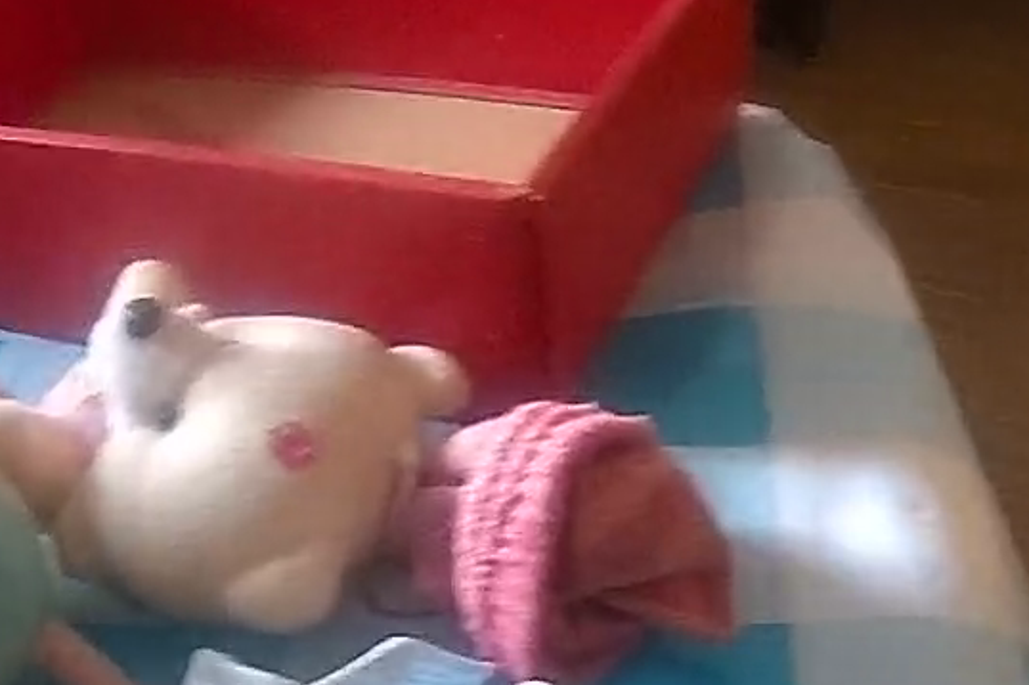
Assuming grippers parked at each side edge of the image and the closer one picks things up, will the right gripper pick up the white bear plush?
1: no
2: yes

1

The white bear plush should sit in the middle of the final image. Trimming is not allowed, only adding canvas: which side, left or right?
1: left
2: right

1

